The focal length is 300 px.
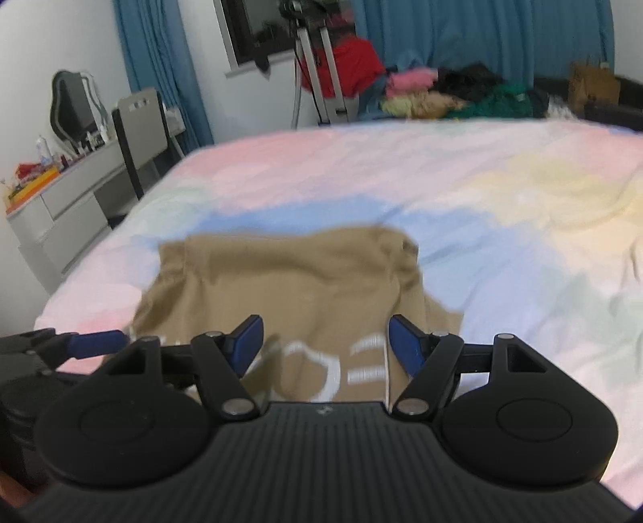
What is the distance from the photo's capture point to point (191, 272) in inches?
10.39

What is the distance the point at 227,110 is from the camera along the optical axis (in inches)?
65.28

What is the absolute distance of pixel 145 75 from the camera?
144.7cm

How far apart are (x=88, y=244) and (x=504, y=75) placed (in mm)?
2133

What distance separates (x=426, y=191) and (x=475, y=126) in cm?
27.4

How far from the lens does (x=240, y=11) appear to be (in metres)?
1.354

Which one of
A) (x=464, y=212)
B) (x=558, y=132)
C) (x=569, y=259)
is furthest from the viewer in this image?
(x=558, y=132)

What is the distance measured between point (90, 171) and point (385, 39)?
149.4 centimetres

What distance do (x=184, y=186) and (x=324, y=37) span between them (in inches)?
36.54

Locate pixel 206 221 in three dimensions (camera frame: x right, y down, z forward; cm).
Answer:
(-17.4, -4.1, 41.0)

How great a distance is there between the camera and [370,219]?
33.8 cm

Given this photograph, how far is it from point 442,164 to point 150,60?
1.942 m

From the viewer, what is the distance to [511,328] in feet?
0.638

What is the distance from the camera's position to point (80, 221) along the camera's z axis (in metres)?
0.910

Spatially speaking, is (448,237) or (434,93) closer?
(448,237)

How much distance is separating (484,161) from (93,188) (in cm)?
137.9

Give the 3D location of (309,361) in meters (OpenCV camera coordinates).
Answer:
(-0.010, 0.067, 0.171)

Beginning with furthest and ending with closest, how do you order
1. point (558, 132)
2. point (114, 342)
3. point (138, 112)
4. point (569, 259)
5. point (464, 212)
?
point (138, 112) → point (558, 132) → point (464, 212) → point (569, 259) → point (114, 342)

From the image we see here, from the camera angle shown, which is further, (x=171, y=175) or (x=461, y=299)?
(x=171, y=175)

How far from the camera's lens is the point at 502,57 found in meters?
1.126

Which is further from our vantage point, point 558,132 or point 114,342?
point 558,132

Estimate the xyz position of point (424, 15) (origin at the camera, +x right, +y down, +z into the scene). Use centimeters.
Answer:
(48.1, -115.6, 108.5)

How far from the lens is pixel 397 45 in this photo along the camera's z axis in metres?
1.202
